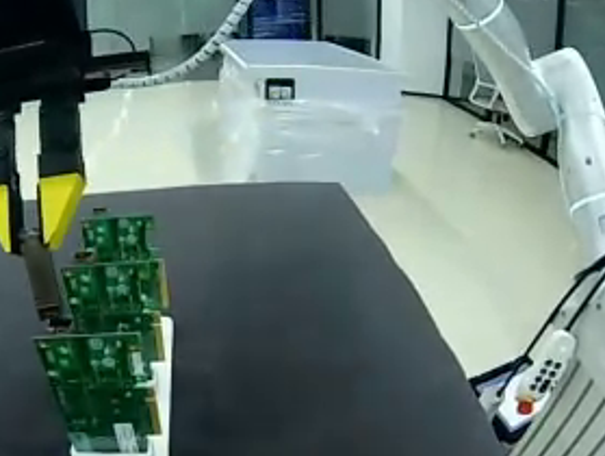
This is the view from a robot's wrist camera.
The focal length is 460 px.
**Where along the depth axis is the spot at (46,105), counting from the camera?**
~0.21 m

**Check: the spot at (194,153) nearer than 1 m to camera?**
No

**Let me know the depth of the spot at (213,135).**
~3.53 m

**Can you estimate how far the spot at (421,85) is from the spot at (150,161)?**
~3.67 m

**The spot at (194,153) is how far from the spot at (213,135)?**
~0.44 m

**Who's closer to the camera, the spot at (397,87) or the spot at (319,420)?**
The spot at (319,420)

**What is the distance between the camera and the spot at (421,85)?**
~5.33 m

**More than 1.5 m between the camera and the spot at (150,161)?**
Yes

